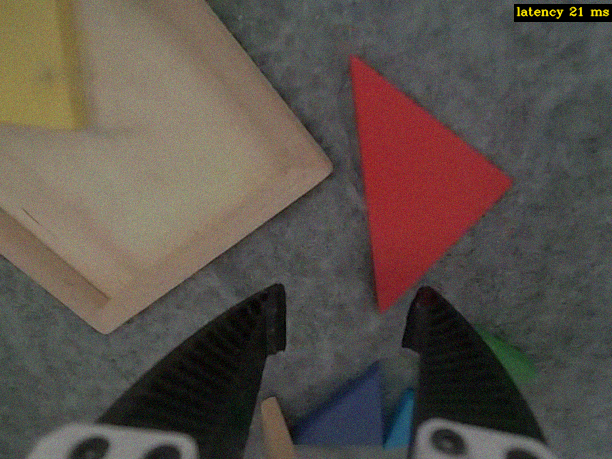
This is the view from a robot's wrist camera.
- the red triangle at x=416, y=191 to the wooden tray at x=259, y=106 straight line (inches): 2.4
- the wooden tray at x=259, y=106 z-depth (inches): 5.4
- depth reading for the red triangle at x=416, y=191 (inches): 5.9
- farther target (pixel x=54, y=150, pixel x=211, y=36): pixel x=54, y=150
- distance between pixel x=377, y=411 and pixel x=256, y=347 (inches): 4.6
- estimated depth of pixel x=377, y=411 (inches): 7.8
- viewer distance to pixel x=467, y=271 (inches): 6.7
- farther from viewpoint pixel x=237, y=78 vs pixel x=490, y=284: pixel x=490, y=284
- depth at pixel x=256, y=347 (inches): 4.1
